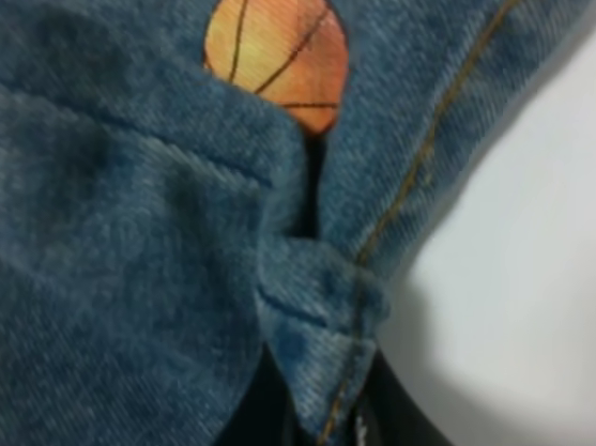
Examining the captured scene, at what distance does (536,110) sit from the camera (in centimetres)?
10.6

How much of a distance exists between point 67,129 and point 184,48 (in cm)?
2.6

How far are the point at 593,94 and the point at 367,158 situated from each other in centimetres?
3.8

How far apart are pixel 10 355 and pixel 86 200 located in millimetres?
32

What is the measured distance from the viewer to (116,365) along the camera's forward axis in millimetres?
120

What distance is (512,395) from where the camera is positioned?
0.383 feet

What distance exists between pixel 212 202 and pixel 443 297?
4.4 centimetres

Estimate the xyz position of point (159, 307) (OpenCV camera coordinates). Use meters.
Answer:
(-0.024, 0.015, 0.115)

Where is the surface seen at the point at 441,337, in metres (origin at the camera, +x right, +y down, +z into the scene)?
(0.025, 0.020, 0.115)

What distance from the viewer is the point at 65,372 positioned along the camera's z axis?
0.396ft

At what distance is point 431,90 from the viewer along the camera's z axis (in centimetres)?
10.0

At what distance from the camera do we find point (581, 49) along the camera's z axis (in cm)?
10.3

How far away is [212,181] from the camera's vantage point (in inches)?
4.56

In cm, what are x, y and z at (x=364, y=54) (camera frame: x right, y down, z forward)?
(1.0, -2.6, 10.1)

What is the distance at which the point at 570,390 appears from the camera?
4.58 inches

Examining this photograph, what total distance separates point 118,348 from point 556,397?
0.079m

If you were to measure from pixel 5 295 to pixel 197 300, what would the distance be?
0.038m

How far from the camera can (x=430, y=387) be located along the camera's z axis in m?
0.117
